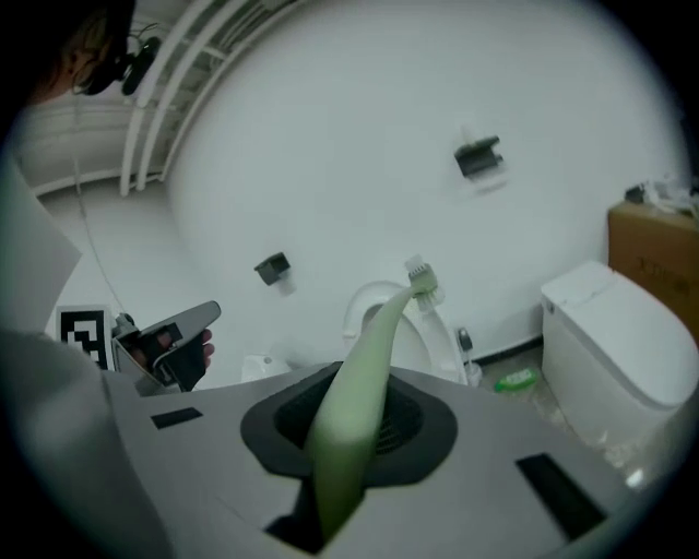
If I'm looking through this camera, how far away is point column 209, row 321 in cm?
16cm

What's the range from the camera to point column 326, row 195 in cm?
71cm

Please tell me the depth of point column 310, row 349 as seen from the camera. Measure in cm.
113cm

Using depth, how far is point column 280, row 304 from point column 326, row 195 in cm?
74cm

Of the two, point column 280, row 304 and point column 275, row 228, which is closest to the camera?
point column 275, row 228

